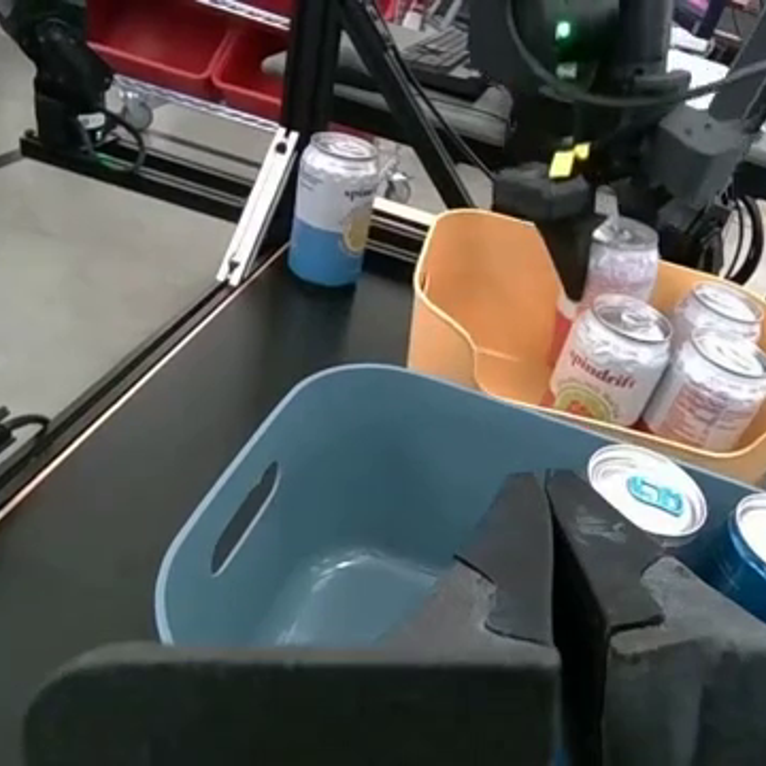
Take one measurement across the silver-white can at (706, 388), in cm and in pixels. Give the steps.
Physical span ~ 5.8 cm
Edges: (668, 367), (754, 415)
Span in pixels = sqrt((754 - 668)**2 + (415 - 367)**2) = 98 px
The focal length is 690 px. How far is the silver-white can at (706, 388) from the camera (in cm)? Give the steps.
Depth = focal length * physical span / span in pixels = 690 * 5.8 / 98 = 40.8 cm
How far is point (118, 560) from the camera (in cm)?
35.6
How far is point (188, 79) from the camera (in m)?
2.653
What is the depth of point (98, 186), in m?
2.683
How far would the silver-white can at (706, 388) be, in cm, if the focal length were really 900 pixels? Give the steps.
Depth = focal length * physical span / span in pixels = 900 * 5.8 / 98 = 53.3 cm
